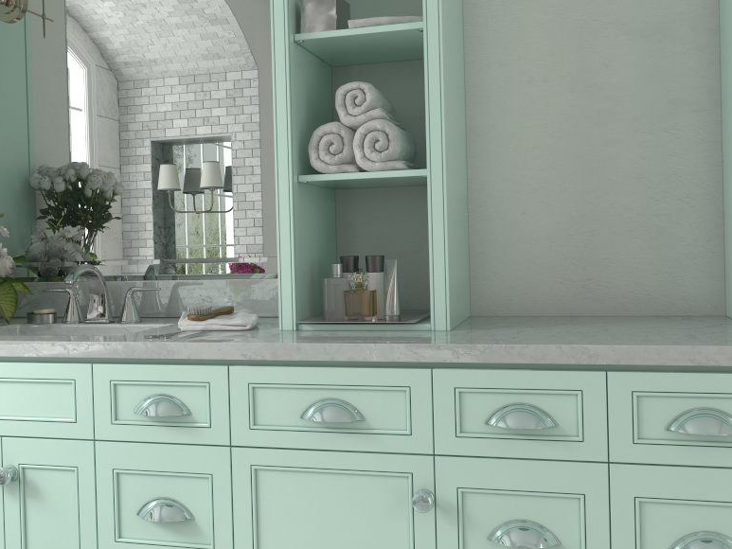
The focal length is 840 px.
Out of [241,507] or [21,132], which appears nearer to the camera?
[241,507]

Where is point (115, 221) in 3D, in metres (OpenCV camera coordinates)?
(-0.92, -0.20, 3.05)

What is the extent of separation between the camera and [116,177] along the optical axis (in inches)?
120

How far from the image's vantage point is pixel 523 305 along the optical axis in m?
2.70

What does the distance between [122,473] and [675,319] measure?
164cm

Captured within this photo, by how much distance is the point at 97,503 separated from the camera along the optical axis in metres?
2.30

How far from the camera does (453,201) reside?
2423 mm

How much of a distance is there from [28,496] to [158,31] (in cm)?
163

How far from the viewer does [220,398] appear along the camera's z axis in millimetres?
2193

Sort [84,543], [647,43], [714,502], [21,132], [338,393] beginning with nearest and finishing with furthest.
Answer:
[714,502]
[338,393]
[84,543]
[647,43]
[21,132]

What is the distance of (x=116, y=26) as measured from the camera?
3016mm

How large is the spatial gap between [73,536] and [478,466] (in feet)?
3.78

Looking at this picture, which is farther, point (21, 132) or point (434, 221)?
point (21, 132)

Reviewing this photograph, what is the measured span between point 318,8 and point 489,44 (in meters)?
0.60

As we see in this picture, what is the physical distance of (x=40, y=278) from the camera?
10.2 feet

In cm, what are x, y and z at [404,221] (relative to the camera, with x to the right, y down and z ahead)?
(13, -17, 279)

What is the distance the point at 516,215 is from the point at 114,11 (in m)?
1.63

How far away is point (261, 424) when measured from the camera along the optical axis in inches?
85.6

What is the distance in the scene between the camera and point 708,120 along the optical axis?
2543 millimetres

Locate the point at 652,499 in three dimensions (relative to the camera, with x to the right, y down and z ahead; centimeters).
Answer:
(65, 51, 194)

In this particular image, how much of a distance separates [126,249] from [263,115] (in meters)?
0.71

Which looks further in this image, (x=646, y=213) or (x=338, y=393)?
(x=646, y=213)

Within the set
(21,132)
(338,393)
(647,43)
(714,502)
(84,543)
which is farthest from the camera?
(21,132)
